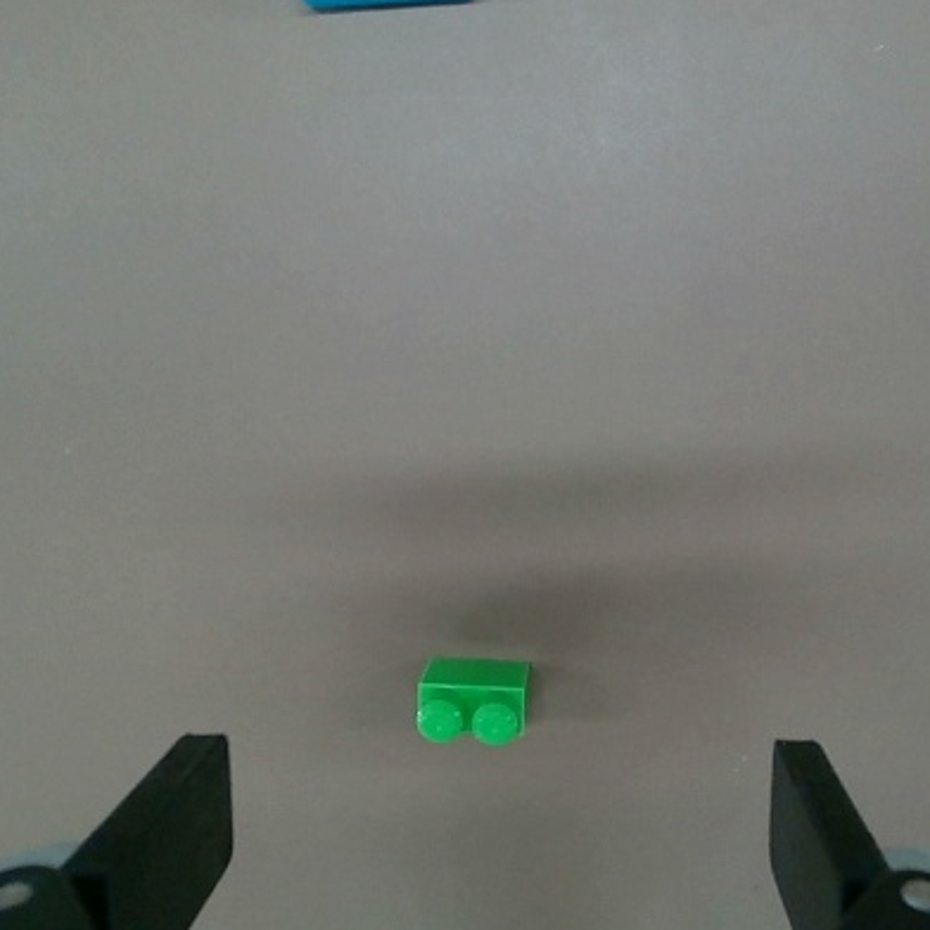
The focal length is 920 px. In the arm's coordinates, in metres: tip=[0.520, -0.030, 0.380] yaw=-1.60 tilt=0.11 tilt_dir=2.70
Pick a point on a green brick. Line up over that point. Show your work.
Green brick: pixel (473, 698)
Going straight down, the gripper lands at: (573, 396)
Gap right in the picture: about -0.060 m
Gap up in the picture: about -0.171 m
Picture right, in the arm's axes = (cos(yaw), sin(yaw)) = (cos(-1.60), sin(-1.60)) = (-0.029, -1.000)
Picture up, in the arm's axes = (-sin(yaw), cos(yaw)) = (1.000, -0.029)
Move = gap right * picture right + gap up * picture up = -0.060 * (-0.029, -1.000) + (-0.171) * (1.000, -0.029) = (-0.169, 0.065) m
Goal = tip + move = (0.520, -0.030) + (-0.169, 0.065) = (0.351, 0.035) m
Distance to move = sqrt((-0.169)^2 + 0.065^2) = 0.181 m
Lined up before the move (within 0.02 m)? 0.181 >= 0.02, so no
